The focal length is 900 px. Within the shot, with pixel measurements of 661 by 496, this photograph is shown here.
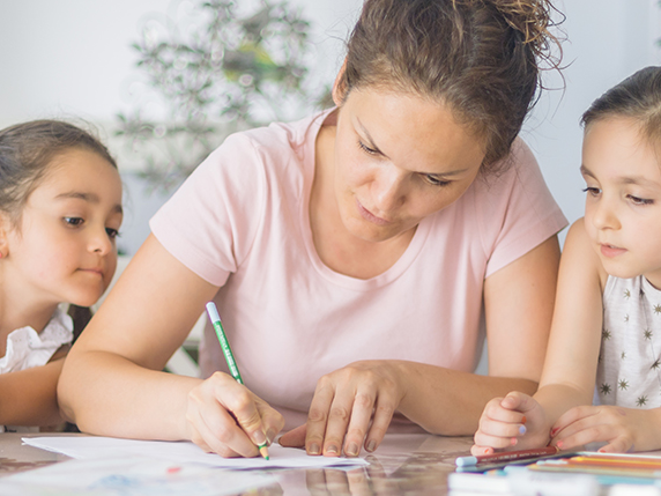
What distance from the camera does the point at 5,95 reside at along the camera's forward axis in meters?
2.56

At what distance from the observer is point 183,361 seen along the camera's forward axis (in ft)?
5.21

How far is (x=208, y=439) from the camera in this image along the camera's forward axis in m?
0.81

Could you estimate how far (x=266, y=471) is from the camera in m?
0.74

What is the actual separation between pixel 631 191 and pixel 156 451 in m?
0.63

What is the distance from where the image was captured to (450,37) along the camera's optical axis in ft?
3.06

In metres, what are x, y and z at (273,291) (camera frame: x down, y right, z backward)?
(0.05, -0.07, -1.12)

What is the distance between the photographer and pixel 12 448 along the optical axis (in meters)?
0.85

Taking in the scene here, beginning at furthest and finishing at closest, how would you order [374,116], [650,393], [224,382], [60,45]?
[60,45]
[650,393]
[374,116]
[224,382]

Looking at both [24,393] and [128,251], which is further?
[128,251]

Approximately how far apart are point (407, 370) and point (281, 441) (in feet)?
0.50

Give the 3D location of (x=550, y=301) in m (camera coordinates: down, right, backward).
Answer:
(0.07, 0.28, -1.15)

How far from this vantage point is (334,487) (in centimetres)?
69

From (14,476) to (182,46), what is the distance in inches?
62.6

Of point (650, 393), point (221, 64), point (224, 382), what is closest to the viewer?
point (224, 382)

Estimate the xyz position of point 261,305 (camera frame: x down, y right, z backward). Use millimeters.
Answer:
(73, -87, -1131)

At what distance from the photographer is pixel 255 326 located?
1144mm

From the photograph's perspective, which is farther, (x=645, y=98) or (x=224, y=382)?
(x=645, y=98)

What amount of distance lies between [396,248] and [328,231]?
92 mm

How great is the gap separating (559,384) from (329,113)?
1.45 ft

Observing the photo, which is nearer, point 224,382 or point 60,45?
point 224,382

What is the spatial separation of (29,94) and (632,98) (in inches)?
76.2

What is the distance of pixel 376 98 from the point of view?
957 mm
